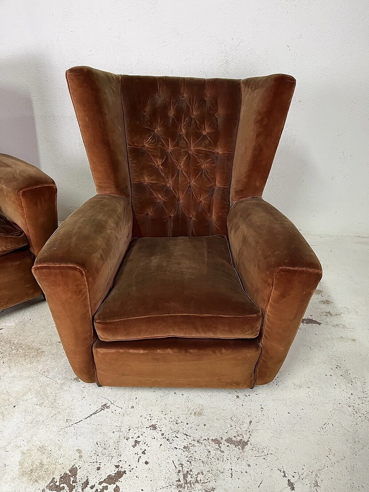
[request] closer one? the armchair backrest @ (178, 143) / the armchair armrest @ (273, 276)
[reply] the armchair armrest
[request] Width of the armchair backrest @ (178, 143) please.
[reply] 2.7 feet
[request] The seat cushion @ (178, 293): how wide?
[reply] 1.5 feet
